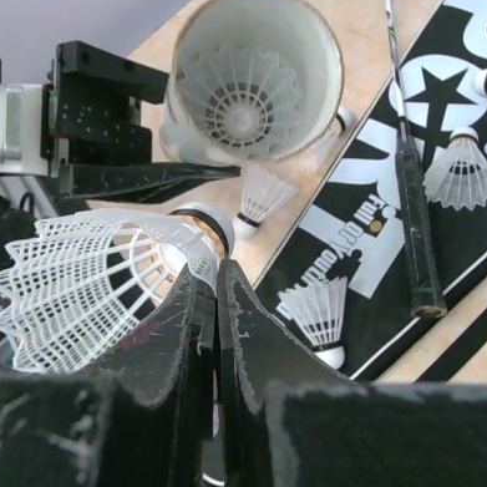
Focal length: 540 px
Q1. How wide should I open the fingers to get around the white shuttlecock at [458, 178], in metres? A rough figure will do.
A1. 0.06 metres

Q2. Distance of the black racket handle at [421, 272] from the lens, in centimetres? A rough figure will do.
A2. 47 centimetres

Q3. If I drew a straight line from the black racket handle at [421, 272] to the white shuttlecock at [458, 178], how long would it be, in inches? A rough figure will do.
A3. 4 inches

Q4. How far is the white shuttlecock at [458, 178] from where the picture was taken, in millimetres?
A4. 497 millimetres

